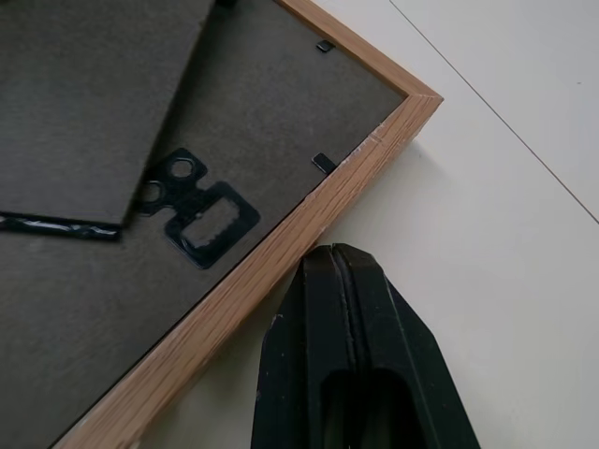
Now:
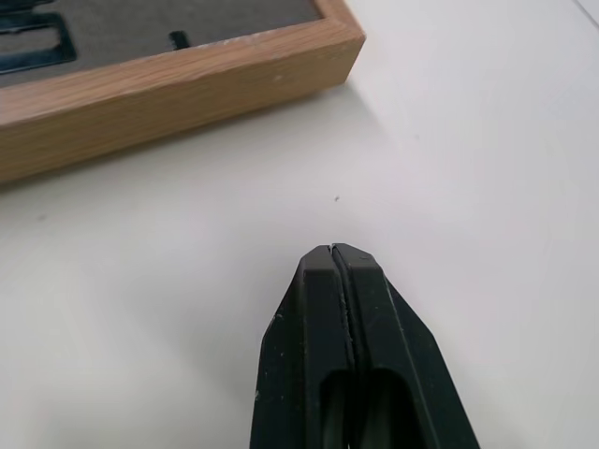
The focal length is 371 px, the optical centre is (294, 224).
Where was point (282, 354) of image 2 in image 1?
on the gripper
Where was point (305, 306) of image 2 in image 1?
on the gripper
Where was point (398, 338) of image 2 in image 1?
on the gripper
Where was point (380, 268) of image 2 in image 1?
on the gripper
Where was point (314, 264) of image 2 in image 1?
on the gripper
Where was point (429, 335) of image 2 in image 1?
on the gripper
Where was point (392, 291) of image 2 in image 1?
on the gripper
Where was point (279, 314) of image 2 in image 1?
on the gripper
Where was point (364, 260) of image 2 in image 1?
on the gripper
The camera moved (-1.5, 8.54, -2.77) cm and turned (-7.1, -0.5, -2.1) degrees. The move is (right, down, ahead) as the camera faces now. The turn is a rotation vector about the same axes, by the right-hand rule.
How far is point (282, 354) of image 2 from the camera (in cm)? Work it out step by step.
Same point in image 1: it moves with the camera, so can't triangulate
Estimated depth ≈ 6.3 cm
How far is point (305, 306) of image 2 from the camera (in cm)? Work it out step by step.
Same point in image 1: it moves with the camera, so can't triangulate
Estimated depth ≈ 6.7 cm
